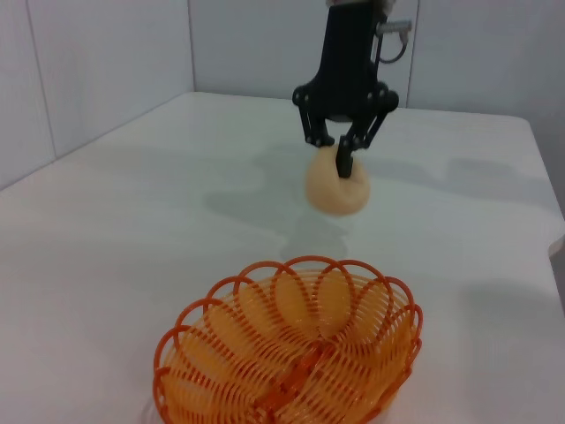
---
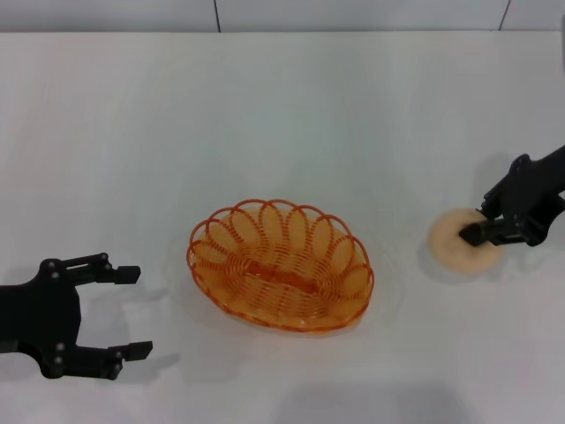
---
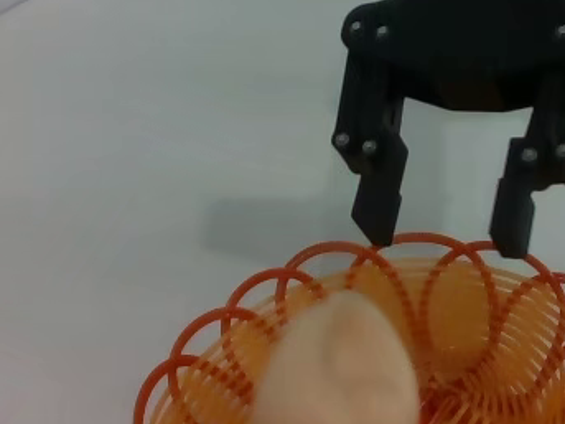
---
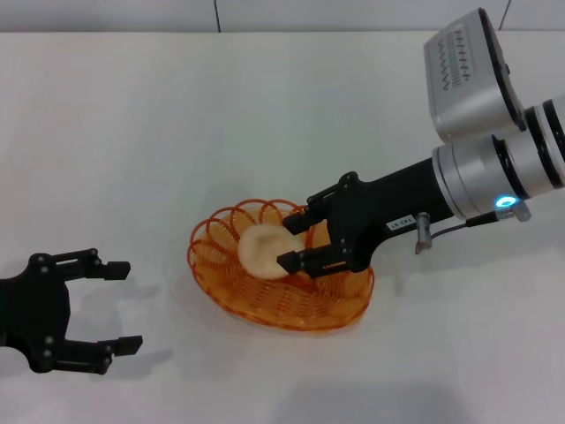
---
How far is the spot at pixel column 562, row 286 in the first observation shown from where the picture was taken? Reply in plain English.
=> It's roughly 51.3cm from the lens.
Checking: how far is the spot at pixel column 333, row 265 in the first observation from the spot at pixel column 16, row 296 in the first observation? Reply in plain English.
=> Around 24.9cm, point to point.
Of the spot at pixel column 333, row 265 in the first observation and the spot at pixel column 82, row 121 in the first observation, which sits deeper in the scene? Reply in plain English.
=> Looks like the spot at pixel column 82, row 121 in the first observation.
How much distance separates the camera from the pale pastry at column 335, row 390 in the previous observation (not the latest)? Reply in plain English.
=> 31.4cm, roughly.
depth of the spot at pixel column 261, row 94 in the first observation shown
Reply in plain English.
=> It's roughly 95.6cm from the lens.
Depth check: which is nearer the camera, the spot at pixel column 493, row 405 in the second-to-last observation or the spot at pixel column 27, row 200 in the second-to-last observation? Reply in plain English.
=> The spot at pixel column 493, row 405 in the second-to-last observation is nearer the lens.
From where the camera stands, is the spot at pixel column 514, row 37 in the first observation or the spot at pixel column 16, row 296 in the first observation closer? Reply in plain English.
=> The spot at pixel column 16, row 296 in the first observation is closer.
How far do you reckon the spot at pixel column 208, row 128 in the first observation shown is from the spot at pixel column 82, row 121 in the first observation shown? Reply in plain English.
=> Approximately 17.8cm.
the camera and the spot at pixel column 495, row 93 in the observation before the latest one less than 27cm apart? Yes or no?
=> No.
